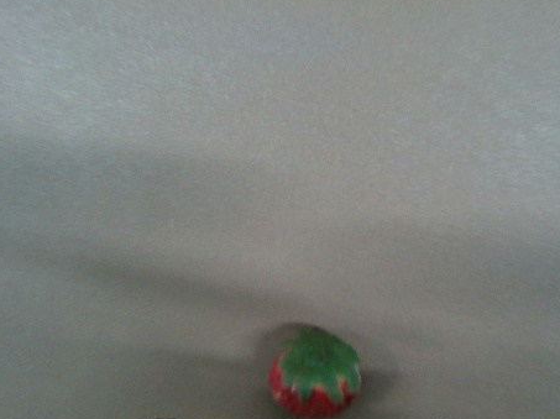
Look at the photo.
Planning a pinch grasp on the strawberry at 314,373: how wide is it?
1.2 inches
